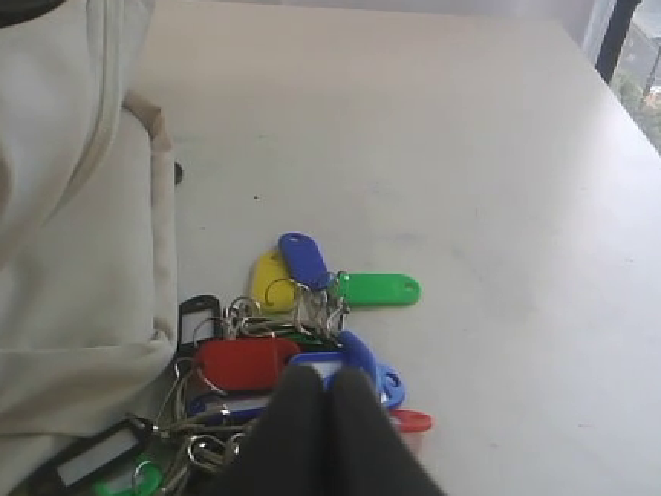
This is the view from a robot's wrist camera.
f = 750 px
### Pick the farther one: point [485, 345] or point [513, 205].
Point [513, 205].

### Point [204, 92] — depth in centimetres? Roughly is fine. Don't use digits.
Fifty-four centimetres.

### How far does the camera sit from point [188, 352] in centimetres? Roughly is fine. Don't use digits.
Thirty-three centimetres.

### How much distance lies between point [485, 345] and point [513, 205], point to point in centimetres? Roughly is fine. Don't use digits.
Twelve centimetres.

### How far apart, point to point, are point [566, 435] and point [127, 14] in centimetres? Roughly is fine. Don't use digits.
Twenty-four centimetres.

### How far away does point [40, 386] sit from the point where this was shot in centimetres? Roughly is fine. Don't use digits.
Twenty-eight centimetres.

### Quick one: depth of point [566, 435] in centimetres? Roughly is fine. Don't use digits.
Thirty-two centimetres.

### Estimate the distance between the camera and point [127, 14]. (Unit: centimetres) Roughly is fine. Don't use digits.
Twenty-six centimetres.

